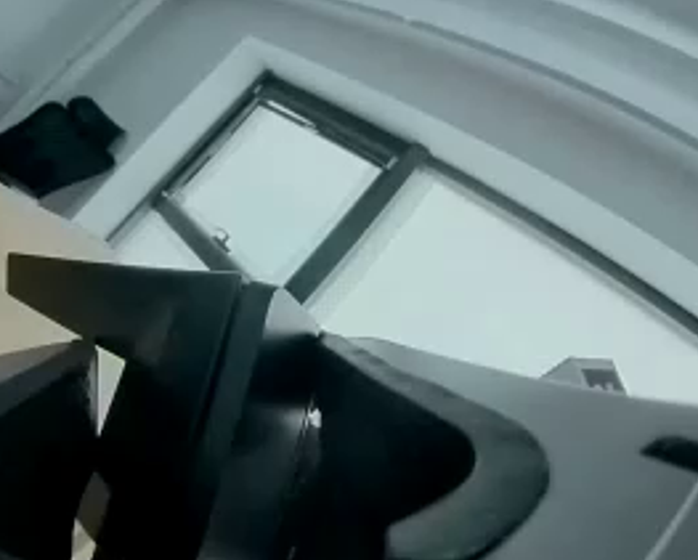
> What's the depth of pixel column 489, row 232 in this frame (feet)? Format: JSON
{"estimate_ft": 5.2}
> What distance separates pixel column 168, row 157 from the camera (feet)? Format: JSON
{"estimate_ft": 5.6}
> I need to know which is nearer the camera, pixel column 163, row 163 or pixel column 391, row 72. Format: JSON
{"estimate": "pixel column 391, row 72"}
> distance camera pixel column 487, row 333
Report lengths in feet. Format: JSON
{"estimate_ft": 5.0}
